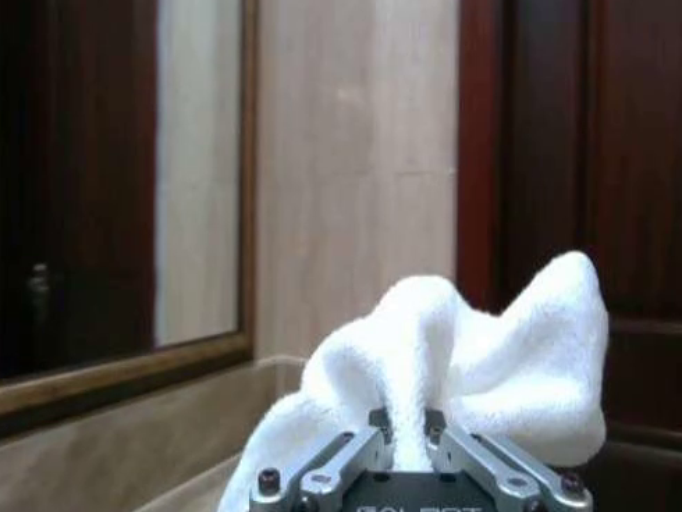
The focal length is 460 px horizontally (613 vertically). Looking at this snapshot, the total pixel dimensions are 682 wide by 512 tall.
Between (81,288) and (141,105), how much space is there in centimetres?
50.9

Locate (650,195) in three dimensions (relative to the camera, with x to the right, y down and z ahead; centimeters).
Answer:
(53.3, -7.9, 73.8)

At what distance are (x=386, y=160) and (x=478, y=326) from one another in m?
0.679

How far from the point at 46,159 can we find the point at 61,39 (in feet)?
0.931

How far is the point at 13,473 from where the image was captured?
564 millimetres

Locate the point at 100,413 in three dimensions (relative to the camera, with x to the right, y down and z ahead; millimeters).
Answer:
(-331, 165, 653)

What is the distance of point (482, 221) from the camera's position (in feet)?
2.501

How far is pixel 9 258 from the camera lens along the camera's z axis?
1.510 metres

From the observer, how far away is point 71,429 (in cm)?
62.0

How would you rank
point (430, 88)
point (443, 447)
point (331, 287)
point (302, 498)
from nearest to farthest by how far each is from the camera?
point (302, 498) → point (443, 447) → point (430, 88) → point (331, 287)

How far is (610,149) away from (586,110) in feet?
0.222

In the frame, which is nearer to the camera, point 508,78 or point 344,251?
point 508,78

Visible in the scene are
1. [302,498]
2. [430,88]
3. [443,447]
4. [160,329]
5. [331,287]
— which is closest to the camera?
[302,498]

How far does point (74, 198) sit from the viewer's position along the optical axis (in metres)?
1.465

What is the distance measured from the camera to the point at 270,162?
100.3cm

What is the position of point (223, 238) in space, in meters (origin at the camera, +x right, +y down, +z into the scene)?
(-0.270, -0.029, 1.081)

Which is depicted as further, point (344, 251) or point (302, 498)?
point (344, 251)

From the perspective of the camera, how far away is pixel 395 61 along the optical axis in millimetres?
900

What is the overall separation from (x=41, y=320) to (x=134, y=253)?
551mm

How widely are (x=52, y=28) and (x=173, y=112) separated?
666 millimetres

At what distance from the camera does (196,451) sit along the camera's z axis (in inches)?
31.12

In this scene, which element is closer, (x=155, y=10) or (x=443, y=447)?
(x=443, y=447)

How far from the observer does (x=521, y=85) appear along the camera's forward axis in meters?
0.843
